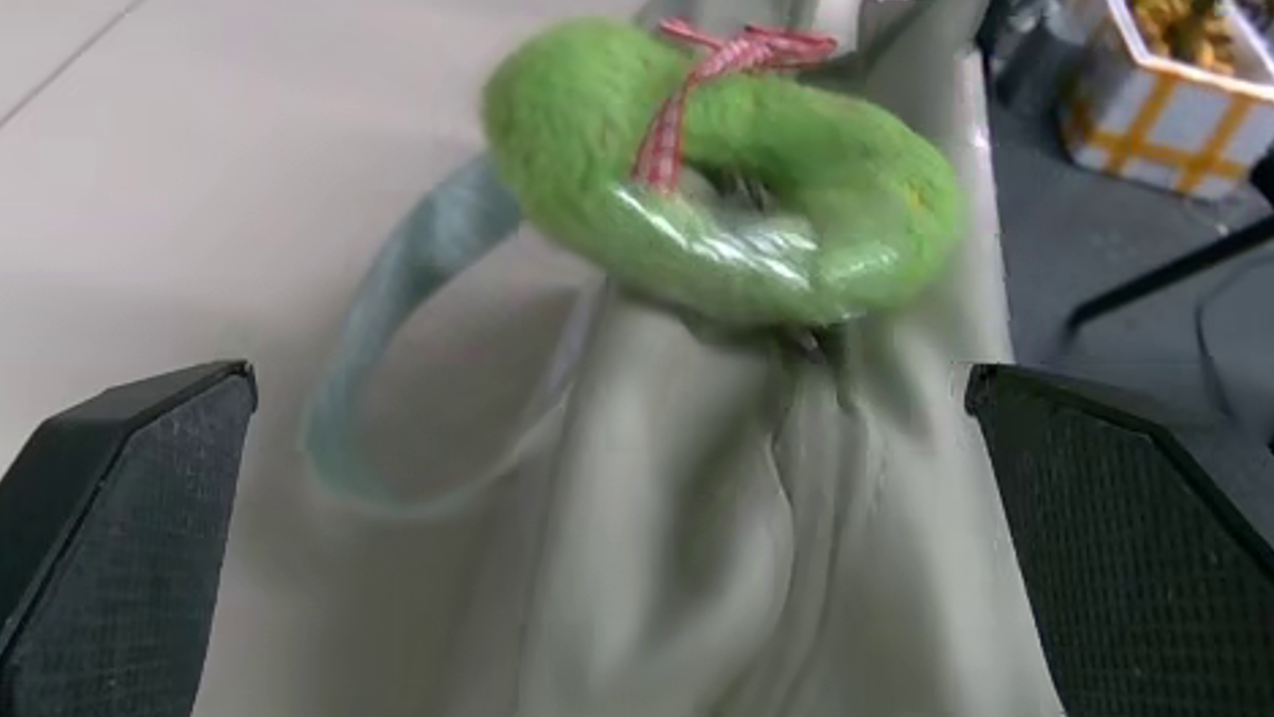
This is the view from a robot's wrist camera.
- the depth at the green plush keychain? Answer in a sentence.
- The camera is 6.3 in from the green plush keychain.
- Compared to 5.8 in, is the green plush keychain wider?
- No
